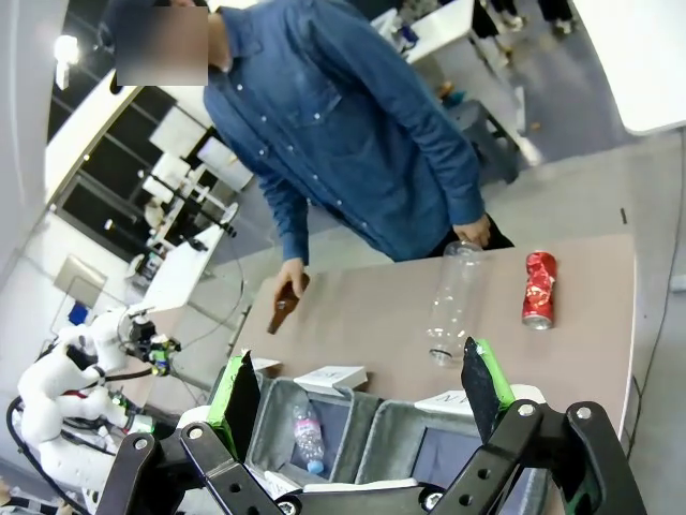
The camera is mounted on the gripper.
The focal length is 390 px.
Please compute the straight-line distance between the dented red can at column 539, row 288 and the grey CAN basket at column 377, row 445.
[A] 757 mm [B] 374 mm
[B]
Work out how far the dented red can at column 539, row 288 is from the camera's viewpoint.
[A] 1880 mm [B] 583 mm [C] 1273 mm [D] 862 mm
[B]
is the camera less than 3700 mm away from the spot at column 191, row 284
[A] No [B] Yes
[B]
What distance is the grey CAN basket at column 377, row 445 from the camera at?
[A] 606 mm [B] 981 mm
[A]
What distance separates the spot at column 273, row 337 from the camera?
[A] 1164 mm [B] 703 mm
[A]
